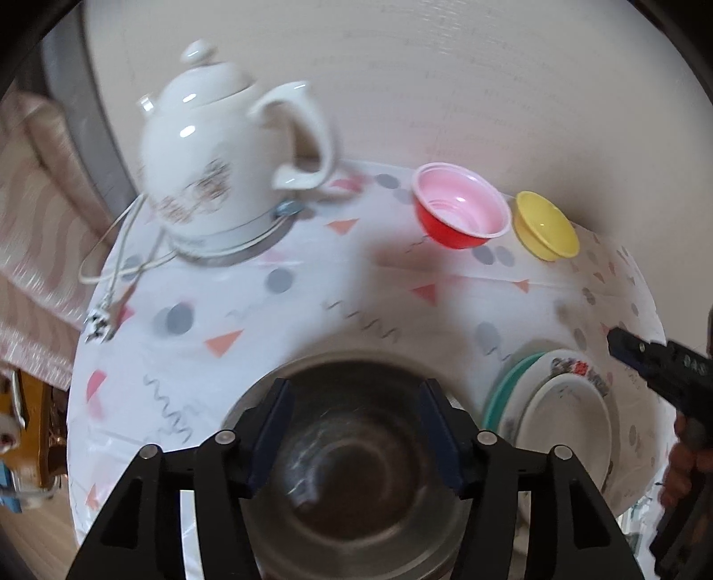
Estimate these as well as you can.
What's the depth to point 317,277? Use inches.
9.6
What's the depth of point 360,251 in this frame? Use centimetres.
26.4
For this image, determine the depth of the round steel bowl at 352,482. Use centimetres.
17.3
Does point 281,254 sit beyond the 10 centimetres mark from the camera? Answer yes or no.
Yes
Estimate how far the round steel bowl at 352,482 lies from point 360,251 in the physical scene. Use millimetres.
206
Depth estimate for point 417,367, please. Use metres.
0.167
